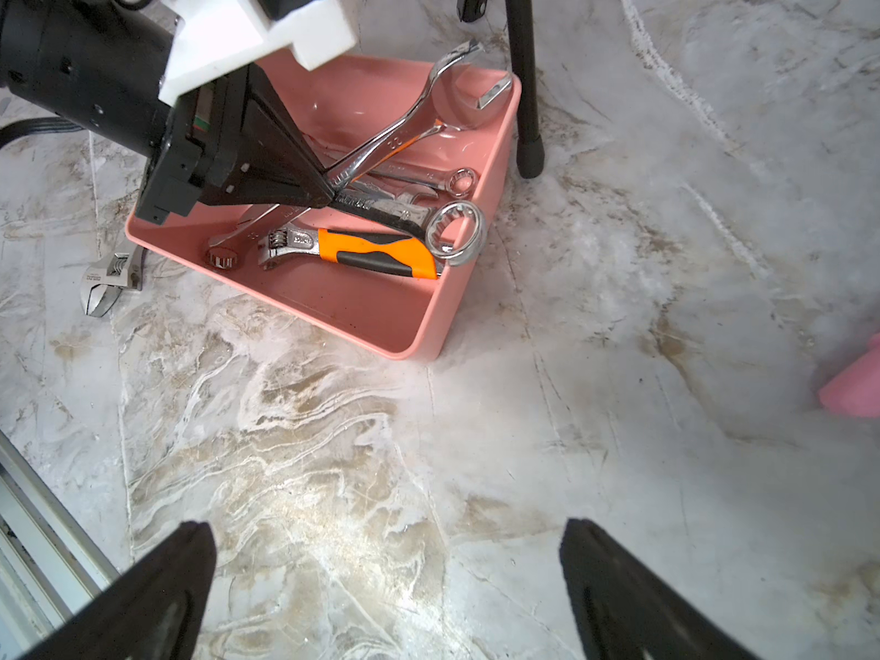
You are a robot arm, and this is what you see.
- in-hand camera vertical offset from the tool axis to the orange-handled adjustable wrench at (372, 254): 1.1 cm up
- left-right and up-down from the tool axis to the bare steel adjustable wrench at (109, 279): 27.7 cm left and 3.4 cm down
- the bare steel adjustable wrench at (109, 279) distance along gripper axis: 27.7 cm
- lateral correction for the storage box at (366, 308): left
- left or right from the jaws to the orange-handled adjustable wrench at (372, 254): left
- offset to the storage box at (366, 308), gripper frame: 2.0 cm left, 2.5 cm down and 19.4 cm forward
